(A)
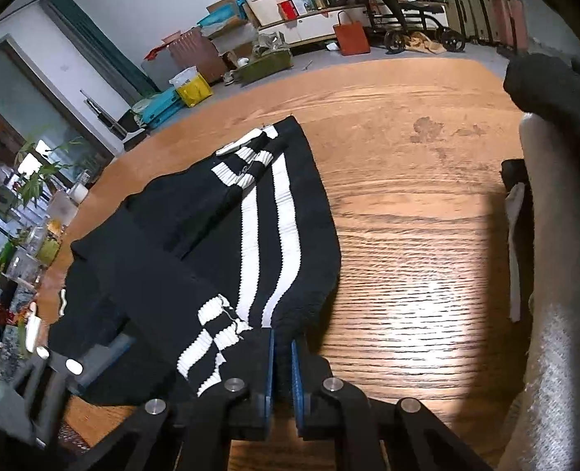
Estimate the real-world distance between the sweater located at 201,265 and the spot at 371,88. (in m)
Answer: Somewhere around 0.350 metres.
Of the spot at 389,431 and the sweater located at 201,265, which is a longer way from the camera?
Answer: the sweater located at 201,265
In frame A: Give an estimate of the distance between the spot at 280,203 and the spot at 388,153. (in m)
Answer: I'd say 0.124 metres.
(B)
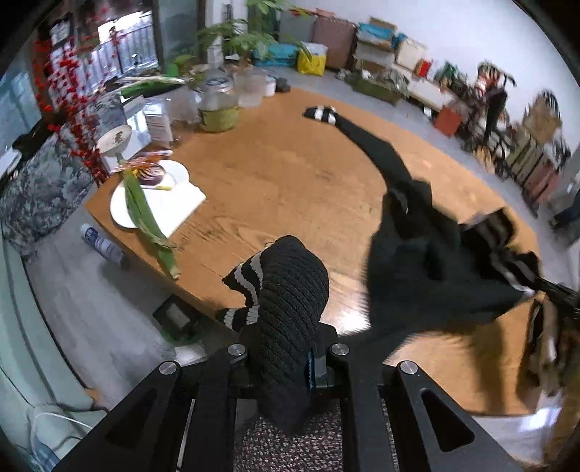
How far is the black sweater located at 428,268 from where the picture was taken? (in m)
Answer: That's 0.309 metres.
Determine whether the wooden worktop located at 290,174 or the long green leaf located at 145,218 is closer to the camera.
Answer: The long green leaf is nearer the lens.
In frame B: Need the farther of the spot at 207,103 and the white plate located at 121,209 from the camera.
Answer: The spot at 207,103 sits farther back.
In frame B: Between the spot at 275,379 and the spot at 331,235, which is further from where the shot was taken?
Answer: The spot at 331,235 is deeper.
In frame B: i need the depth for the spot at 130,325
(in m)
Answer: About 0.583 metres.
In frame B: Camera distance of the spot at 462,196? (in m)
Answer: Somewhere near 0.446 metres.
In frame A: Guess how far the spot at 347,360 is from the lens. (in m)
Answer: Somewhere near 0.147 metres.
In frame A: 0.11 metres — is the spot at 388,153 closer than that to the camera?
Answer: No
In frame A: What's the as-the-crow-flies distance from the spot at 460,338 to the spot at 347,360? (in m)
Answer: Straight line: 0.079 metres.
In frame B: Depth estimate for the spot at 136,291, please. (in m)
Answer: Around 0.641 metres.
